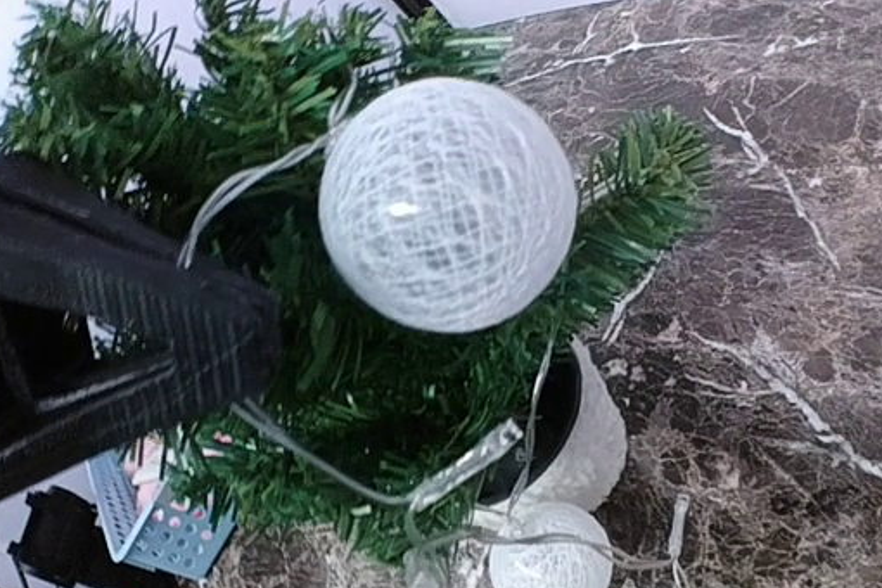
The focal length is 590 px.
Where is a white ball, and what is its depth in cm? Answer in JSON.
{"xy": [447, 199], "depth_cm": 9.5}
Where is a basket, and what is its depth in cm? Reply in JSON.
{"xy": [173, 540], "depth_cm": 42.9}
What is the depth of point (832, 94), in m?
0.280
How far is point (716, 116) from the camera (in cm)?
34.0
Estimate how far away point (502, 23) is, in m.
0.635
